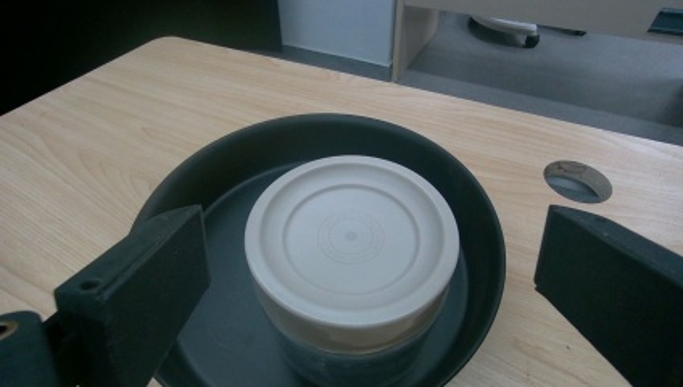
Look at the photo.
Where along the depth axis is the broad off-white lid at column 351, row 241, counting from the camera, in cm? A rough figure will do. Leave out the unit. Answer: 13
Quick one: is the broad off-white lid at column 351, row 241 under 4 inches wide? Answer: Yes
